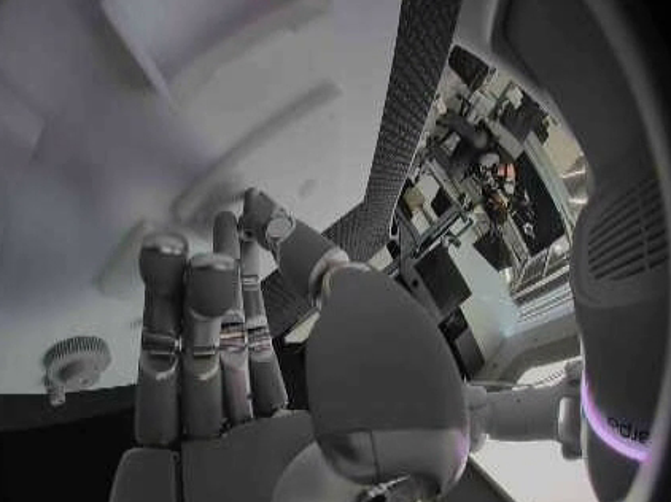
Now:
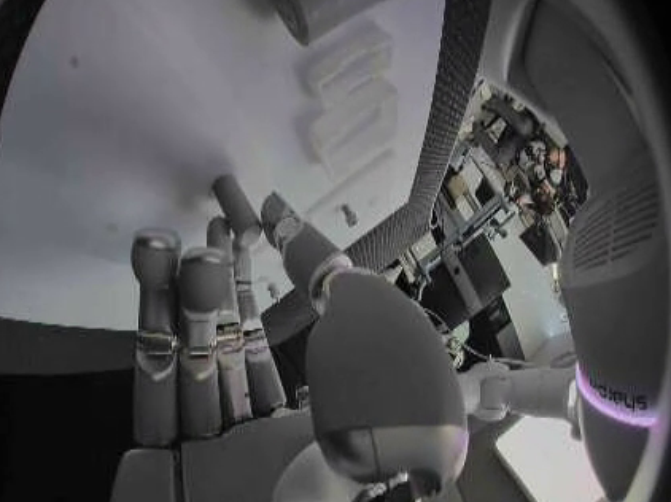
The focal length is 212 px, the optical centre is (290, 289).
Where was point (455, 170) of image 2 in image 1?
[412, 182]
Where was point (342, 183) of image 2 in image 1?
[238, 148]
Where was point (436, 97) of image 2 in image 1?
[404, 27]
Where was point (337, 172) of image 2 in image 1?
[218, 118]
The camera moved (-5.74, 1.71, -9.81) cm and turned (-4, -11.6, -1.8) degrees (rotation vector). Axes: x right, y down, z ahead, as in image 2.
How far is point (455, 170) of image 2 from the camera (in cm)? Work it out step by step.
Match in image 1: (412, 182)
Lens distortion: too large to triangulate
Estimated depth ≈ 99.8 cm
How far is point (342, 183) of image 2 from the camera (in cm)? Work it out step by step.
Match in image 1: (238, 148)
Lens distortion: too large to triangulate
Estimated depth ≈ 19.8 cm
